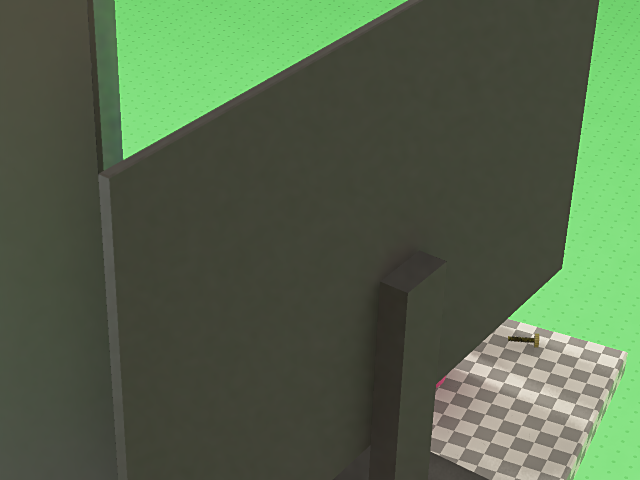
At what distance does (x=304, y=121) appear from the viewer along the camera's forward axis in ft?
3.030

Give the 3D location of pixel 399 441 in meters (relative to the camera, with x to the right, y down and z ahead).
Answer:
(0.064, 0.161, 1.154)

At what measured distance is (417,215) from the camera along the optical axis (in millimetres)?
1103

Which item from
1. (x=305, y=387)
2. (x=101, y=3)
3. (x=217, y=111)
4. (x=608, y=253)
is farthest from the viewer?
(x=608, y=253)

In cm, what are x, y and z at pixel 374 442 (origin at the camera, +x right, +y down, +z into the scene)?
(4.4, 16.4, 116.8)

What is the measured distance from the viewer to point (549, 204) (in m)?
1.320

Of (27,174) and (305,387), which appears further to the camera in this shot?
(305,387)

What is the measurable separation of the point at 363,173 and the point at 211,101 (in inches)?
98.52

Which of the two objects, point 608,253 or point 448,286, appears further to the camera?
point 608,253

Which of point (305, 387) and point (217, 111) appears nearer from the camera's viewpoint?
point (217, 111)

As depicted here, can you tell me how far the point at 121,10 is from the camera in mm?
3922

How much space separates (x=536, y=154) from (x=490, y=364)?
0.954 ft

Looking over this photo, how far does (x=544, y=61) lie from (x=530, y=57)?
0.030 metres

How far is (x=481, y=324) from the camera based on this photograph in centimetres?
128.3

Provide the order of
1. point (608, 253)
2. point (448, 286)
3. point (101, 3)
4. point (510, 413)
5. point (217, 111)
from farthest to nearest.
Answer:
point (608, 253)
point (510, 413)
point (448, 286)
point (101, 3)
point (217, 111)

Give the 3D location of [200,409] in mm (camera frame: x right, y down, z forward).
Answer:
(-78, 110, 938)

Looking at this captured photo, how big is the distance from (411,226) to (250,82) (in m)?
2.511

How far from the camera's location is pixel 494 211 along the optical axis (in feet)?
4.008

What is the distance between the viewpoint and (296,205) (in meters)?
0.951

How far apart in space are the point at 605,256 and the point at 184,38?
4.519 feet

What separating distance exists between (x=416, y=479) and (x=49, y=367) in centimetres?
37.4

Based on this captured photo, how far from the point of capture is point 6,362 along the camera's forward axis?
0.965m

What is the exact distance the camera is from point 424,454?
1206 mm
